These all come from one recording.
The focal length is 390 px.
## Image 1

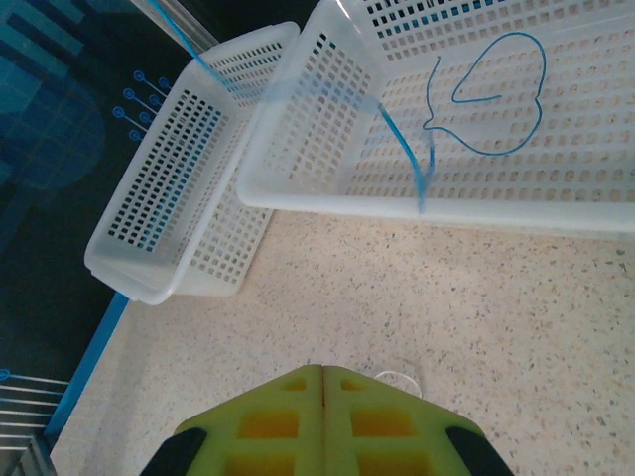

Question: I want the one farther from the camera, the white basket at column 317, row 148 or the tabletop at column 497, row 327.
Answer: white basket

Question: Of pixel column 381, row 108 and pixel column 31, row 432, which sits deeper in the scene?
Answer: pixel column 31, row 432

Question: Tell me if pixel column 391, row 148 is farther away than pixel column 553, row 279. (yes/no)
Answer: yes

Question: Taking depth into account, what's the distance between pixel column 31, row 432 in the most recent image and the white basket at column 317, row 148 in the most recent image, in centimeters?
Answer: 66

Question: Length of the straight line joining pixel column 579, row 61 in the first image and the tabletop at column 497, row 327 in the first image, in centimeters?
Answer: 23

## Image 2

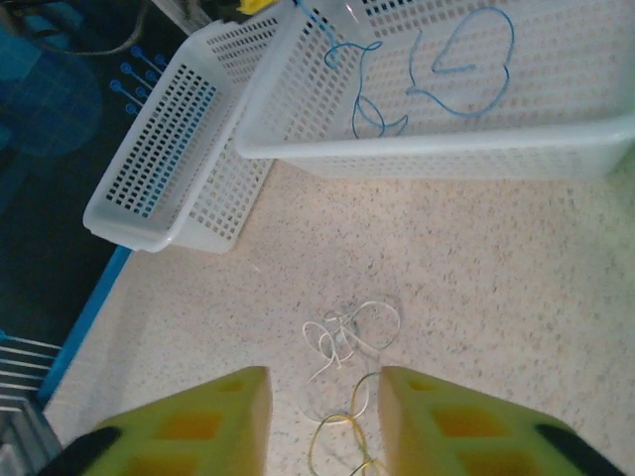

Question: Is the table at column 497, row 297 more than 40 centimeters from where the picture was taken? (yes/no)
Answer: no

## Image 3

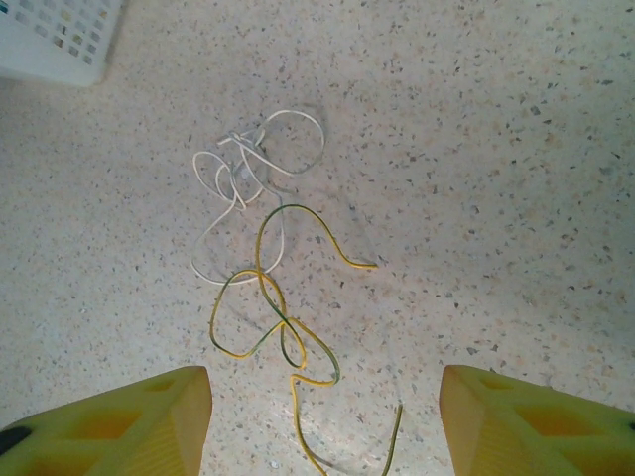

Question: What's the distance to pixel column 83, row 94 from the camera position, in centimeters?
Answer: 36

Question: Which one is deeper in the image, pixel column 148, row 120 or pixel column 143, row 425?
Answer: pixel column 148, row 120

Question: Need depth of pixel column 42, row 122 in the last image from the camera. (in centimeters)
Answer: 39

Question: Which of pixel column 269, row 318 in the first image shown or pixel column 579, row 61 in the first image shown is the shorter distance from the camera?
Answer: pixel column 579, row 61 in the first image shown

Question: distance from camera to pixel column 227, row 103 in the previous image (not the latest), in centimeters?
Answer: 66

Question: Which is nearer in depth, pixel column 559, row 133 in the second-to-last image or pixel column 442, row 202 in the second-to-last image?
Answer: pixel column 559, row 133 in the second-to-last image

